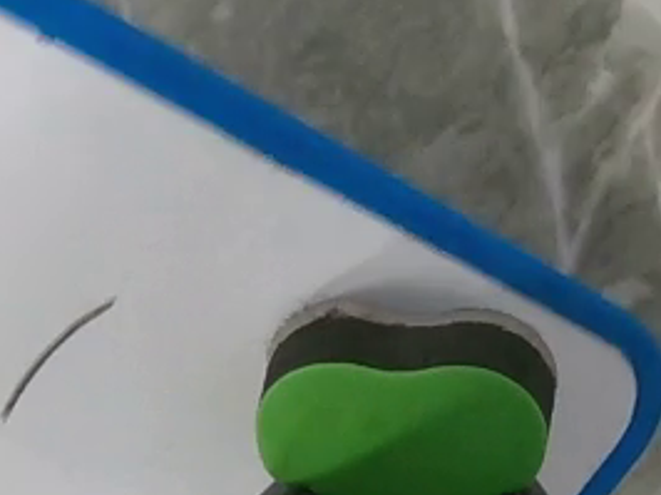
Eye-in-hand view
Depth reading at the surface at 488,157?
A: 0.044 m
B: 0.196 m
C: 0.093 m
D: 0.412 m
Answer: B: 0.196 m
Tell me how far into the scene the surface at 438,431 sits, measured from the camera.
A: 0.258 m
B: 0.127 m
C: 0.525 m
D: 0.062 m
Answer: B: 0.127 m
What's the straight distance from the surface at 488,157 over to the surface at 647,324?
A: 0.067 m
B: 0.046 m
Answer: B: 0.046 m
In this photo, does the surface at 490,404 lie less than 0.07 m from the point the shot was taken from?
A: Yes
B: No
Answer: B: No
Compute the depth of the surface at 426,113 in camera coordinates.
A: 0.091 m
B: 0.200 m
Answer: B: 0.200 m
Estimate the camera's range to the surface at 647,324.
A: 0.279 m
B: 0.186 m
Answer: B: 0.186 m
